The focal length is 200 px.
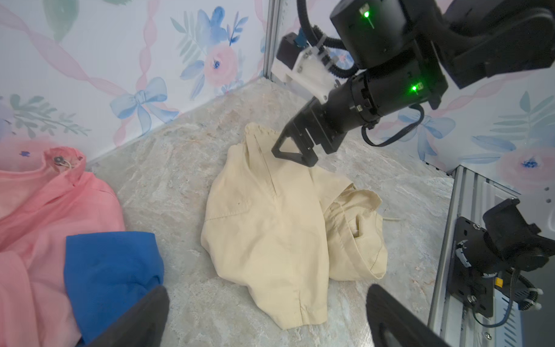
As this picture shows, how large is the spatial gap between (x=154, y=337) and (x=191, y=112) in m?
0.62

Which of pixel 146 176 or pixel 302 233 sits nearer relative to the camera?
pixel 302 233

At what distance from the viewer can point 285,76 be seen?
281mm

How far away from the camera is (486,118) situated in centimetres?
54.8

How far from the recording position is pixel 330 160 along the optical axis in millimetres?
573

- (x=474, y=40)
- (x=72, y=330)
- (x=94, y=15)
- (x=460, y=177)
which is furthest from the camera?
(x=460, y=177)

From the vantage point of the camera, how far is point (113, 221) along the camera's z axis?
1.084ft

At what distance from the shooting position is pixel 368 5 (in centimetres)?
17.7

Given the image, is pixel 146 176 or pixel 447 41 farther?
pixel 146 176

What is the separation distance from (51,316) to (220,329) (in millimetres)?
206

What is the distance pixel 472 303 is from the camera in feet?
1.25

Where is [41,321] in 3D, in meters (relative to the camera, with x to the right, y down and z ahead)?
(-0.270, 0.157, 0.216)

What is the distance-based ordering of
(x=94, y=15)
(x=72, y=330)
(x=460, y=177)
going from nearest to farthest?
(x=72, y=330), (x=94, y=15), (x=460, y=177)

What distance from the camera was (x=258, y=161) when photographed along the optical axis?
0.40 metres

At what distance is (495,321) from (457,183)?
330 millimetres

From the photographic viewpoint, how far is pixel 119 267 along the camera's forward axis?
0.937ft

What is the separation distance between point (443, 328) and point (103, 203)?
629mm

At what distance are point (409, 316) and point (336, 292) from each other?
333 mm

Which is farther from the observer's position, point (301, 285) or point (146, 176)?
point (146, 176)

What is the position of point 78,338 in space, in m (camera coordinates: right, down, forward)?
(-0.248, 0.191, 0.238)

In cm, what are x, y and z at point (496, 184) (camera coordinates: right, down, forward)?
(62.6, 3.1, 61.4)

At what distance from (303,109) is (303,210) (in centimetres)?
16.8

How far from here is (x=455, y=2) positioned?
0.20 metres
